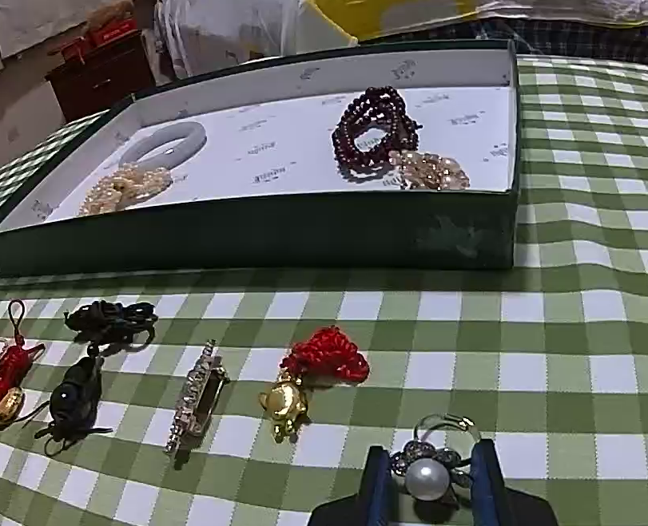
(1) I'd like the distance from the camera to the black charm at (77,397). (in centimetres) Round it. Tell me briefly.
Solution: Its depth is about 16 cm.
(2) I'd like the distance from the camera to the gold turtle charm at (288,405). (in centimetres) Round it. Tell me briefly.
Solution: Its depth is about 14 cm.
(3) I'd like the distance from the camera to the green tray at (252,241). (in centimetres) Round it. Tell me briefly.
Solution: Its depth is about 20 cm.
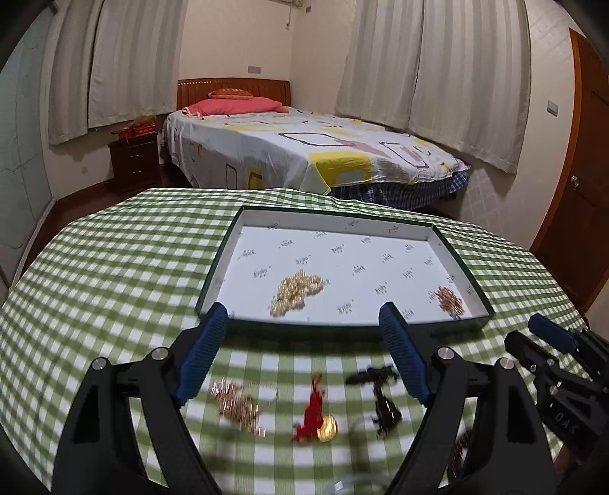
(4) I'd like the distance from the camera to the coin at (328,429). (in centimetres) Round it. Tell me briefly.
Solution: Its depth is about 14 cm.
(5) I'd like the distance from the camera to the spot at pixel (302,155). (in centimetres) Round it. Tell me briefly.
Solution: Its depth is about 53 cm.
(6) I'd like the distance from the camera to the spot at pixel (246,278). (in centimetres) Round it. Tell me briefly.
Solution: Its depth is about 27 cm.
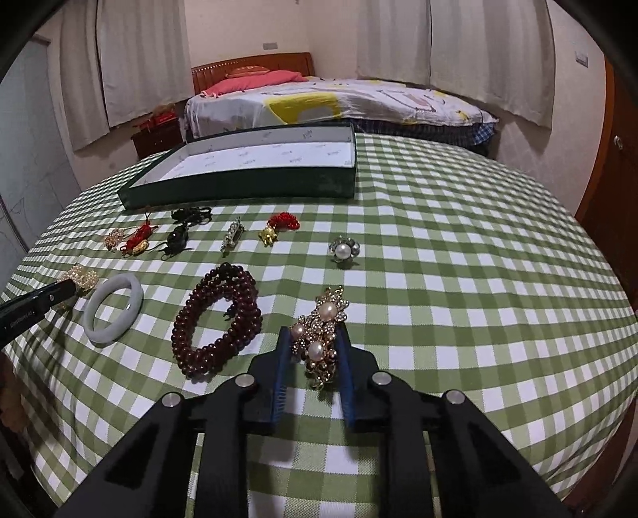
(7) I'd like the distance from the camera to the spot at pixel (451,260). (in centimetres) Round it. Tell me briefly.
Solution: Its depth is about 17 cm.
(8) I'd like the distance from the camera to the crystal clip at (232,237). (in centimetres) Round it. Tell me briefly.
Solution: Its depth is about 20 cm.
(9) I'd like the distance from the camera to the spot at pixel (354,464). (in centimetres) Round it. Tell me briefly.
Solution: Its depth is about 8 cm.
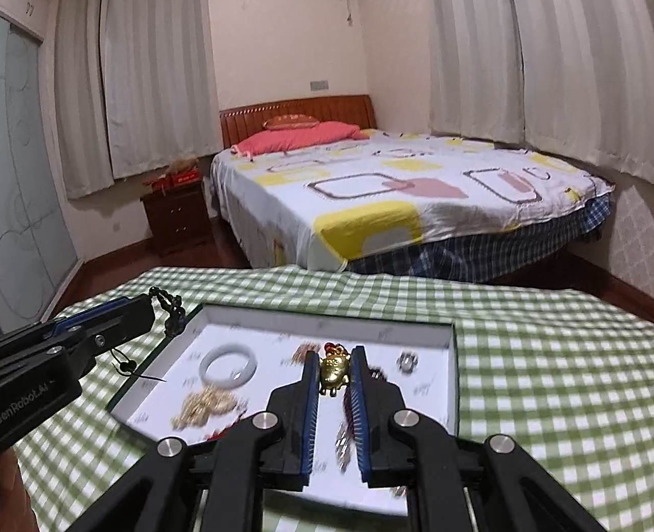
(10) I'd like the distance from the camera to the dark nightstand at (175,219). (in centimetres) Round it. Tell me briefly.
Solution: Its depth is about 202 cm.
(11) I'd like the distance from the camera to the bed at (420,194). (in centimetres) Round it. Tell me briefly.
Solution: Its depth is about 66 cm.
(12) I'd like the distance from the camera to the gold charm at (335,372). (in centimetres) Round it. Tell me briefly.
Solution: Its depth is about 12 cm.
